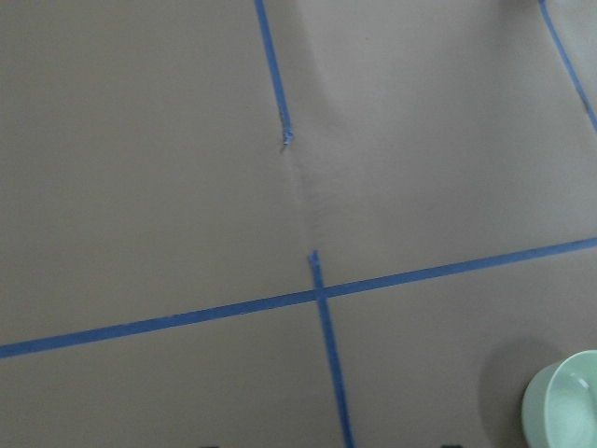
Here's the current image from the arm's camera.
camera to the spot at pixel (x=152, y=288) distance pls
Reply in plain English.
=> About 37 cm from the camera.
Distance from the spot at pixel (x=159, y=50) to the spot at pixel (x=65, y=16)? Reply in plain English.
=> The distance is about 10 cm.
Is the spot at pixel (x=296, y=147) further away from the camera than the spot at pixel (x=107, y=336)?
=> yes
